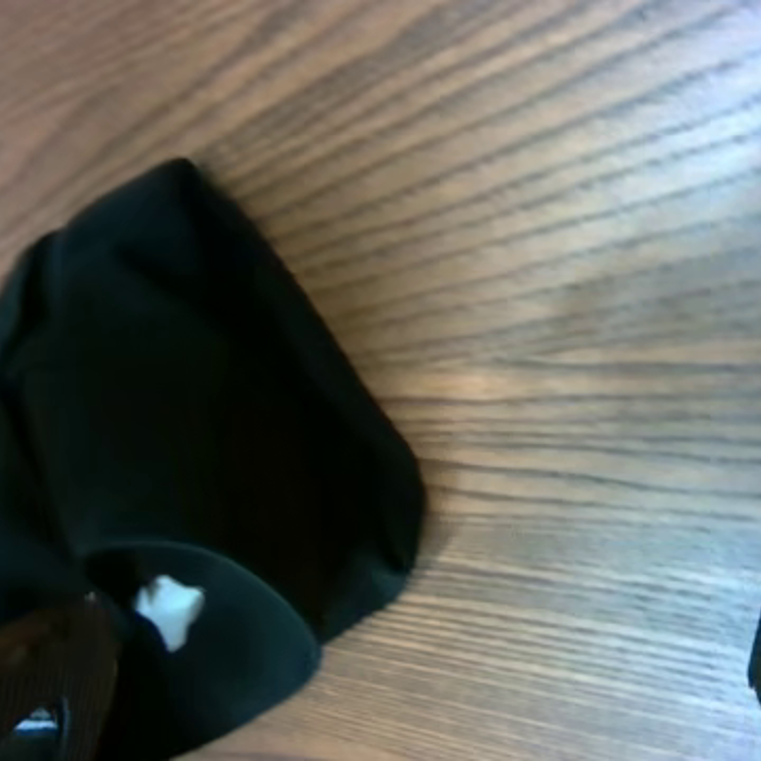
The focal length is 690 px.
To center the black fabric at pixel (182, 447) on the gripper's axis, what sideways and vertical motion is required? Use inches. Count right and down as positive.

-2.9, 1.2

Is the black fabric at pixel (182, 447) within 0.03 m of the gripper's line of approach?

No.

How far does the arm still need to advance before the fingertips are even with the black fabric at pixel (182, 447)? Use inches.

4.0

